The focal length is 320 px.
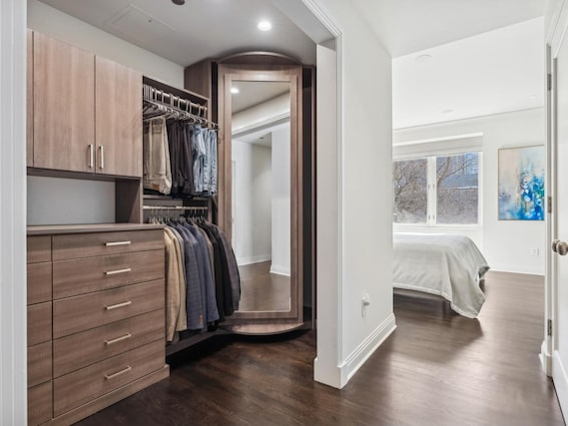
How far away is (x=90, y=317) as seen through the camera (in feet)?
5.37

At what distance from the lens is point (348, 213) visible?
2044mm

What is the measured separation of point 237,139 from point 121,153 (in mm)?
1013

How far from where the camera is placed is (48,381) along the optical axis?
147 cm

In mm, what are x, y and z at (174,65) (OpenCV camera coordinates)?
(-961, -1290, 2805)

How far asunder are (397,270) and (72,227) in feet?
10.5

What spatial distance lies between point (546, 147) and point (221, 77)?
2.38 meters

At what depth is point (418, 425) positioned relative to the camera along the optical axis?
1.58 metres

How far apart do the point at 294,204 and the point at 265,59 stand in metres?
1.23

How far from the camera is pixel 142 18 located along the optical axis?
2.17m

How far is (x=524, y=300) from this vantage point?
377 cm

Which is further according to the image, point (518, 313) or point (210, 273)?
point (518, 313)

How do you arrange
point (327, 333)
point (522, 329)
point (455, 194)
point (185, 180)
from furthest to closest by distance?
point (455, 194)
point (522, 329)
point (185, 180)
point (327, 333)

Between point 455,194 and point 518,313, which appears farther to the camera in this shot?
point 455,194

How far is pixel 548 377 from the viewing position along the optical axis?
2.03m

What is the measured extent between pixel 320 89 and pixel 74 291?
1754 mm

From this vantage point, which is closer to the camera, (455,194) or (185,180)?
(185,180)

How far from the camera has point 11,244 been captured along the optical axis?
652 mm

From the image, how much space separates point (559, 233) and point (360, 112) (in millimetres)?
1316

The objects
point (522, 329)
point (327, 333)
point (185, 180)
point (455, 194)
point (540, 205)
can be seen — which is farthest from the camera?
point (455, 194)

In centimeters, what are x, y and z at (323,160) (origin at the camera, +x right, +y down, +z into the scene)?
(24, -32, 199)

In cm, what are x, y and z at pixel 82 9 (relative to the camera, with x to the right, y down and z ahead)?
(-131, -133, 207)

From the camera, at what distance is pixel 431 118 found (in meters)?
5.70
